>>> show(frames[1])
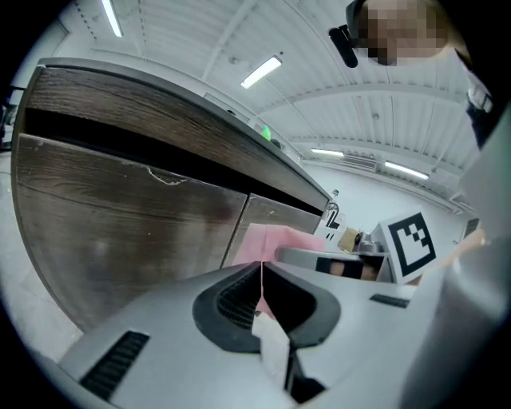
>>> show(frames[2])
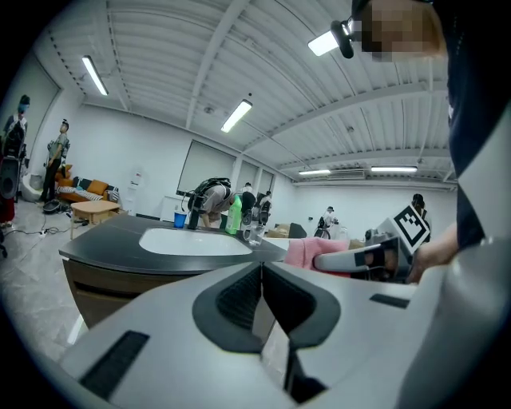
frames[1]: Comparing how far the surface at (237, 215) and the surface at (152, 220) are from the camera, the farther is the surface at (237, 215).
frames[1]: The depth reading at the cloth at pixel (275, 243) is 0.163 meters.
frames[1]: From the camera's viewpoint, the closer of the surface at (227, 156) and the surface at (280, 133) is the surface at (227, 156).
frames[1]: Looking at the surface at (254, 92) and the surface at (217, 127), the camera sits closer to the surface at (217, 127).
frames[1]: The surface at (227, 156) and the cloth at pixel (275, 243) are 0.138 meters apart.
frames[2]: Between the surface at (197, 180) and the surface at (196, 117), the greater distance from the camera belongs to the surface at (197, 180).
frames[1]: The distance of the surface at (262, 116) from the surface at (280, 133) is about 1.026 meters.
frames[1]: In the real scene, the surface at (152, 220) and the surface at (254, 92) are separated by 3.881 meters, point to point.
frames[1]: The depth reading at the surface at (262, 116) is 3.508 meters.
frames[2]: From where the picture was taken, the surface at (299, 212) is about 5.083 meters away.
